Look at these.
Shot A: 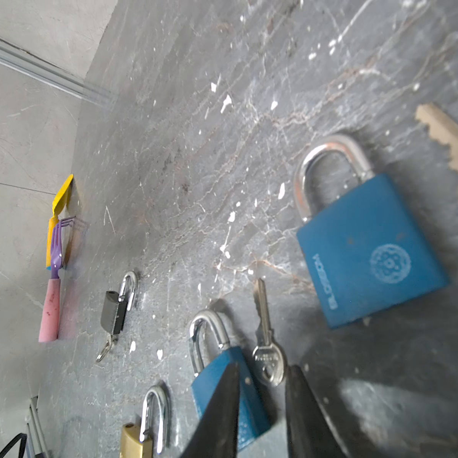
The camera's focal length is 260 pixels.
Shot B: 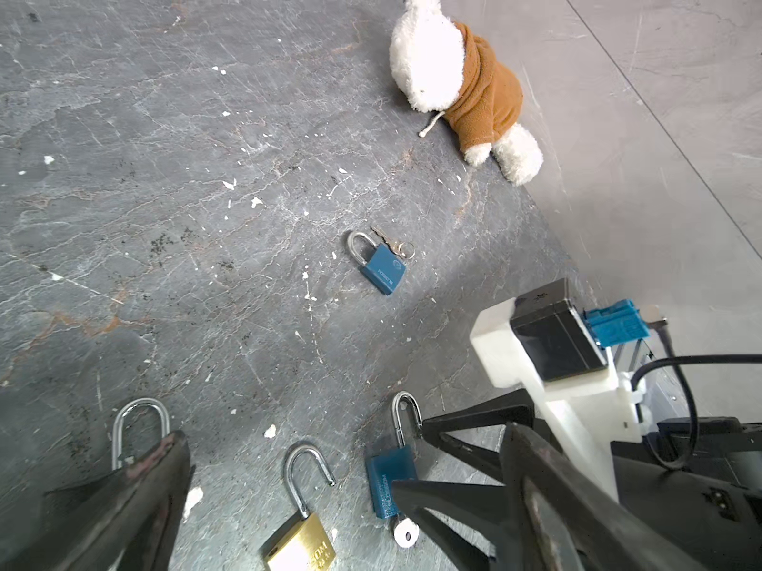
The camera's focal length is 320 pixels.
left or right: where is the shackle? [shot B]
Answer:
left
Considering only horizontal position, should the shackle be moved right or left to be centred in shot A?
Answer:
left
